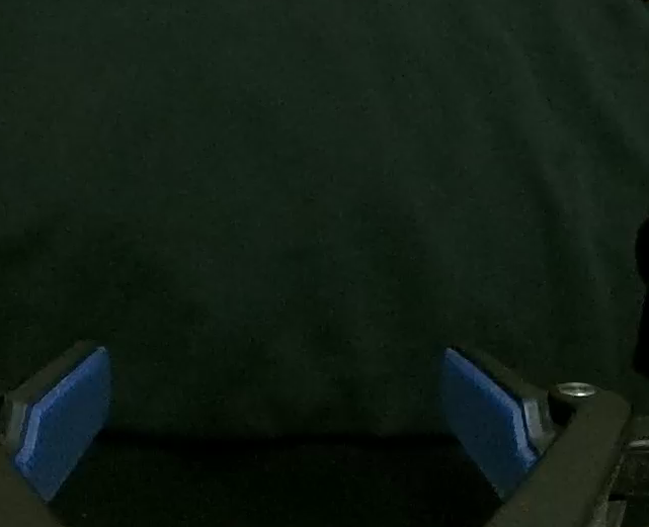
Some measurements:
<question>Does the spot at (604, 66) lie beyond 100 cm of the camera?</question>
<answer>No</answer>
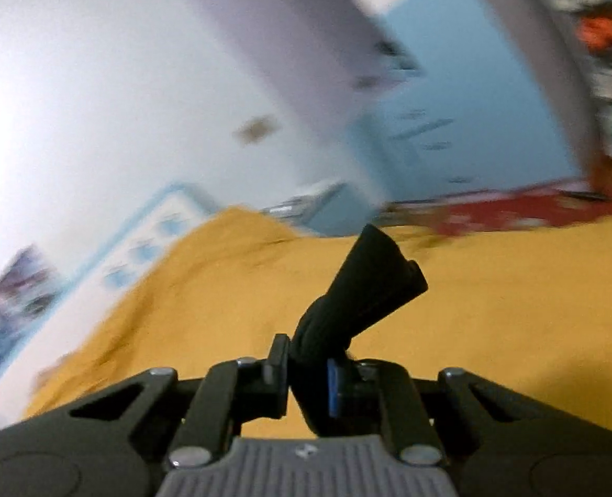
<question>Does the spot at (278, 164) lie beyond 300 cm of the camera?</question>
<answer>No</answer>
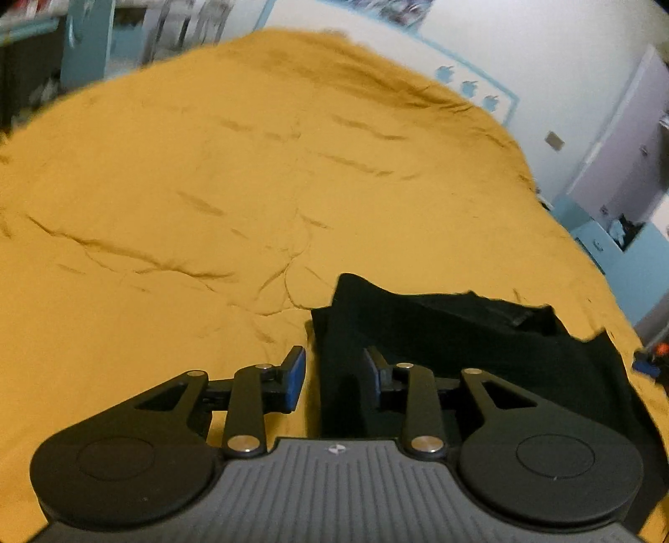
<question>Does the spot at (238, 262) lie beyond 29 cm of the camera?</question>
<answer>No</answer>
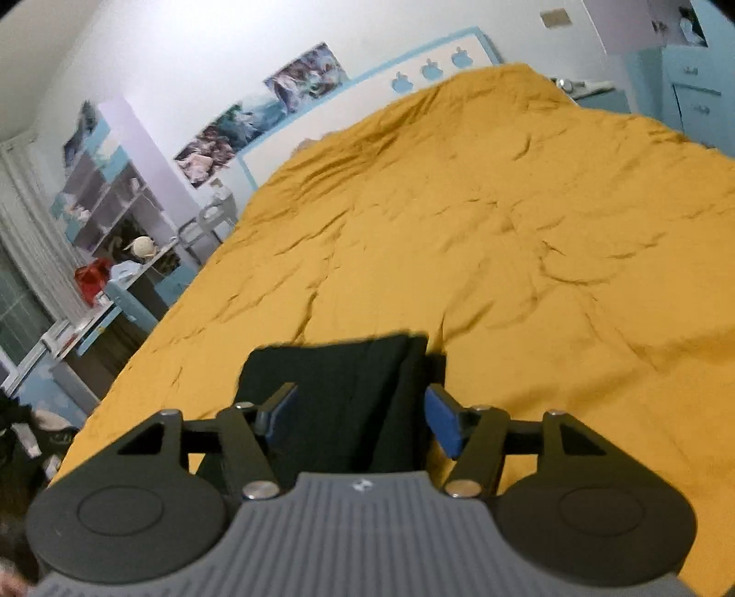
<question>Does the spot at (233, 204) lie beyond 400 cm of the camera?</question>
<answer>No</answer>
